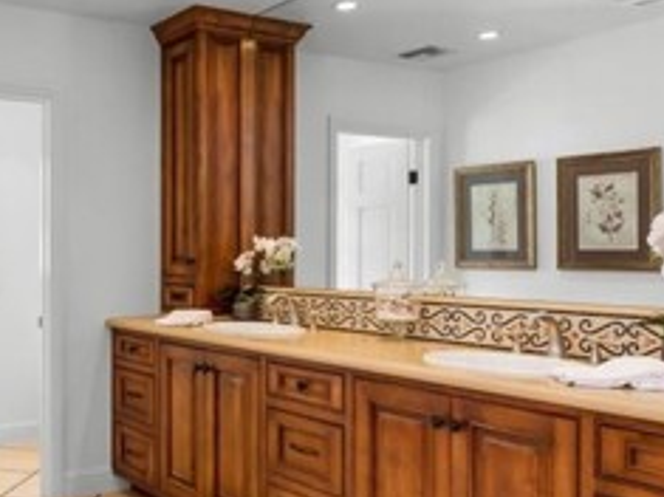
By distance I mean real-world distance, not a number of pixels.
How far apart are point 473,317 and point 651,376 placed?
2.78ft

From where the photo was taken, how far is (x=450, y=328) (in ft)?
10.1

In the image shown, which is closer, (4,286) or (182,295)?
(182,295)

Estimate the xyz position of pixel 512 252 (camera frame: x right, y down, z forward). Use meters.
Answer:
(0.57, 0.02, 2.93)

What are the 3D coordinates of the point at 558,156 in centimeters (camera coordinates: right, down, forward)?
(67, -30, 282)

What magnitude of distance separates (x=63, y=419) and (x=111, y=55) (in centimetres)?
195

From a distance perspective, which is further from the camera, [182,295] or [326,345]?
[182,295]

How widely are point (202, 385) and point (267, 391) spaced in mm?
452

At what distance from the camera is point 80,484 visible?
377cm

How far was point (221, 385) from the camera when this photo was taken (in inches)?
128

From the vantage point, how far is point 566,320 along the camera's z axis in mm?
2751

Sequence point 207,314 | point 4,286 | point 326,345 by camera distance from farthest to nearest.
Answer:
point 4,286 → point 207,314 → point 326,345

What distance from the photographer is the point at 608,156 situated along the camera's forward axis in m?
2.70

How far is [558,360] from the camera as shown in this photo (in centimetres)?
264

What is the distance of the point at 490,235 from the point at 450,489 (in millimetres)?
955

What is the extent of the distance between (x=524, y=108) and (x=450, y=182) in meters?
0.35

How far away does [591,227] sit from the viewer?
9.04 ft

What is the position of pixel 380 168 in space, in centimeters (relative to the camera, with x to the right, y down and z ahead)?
(15, -32, 330)

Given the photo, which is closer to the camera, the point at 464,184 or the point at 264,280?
the point at 464,184

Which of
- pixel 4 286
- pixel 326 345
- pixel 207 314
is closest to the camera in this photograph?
pixel 326 345

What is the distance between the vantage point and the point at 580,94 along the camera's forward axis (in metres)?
2.78

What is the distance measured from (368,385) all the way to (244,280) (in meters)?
1.38

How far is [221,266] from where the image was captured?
3.88 metres
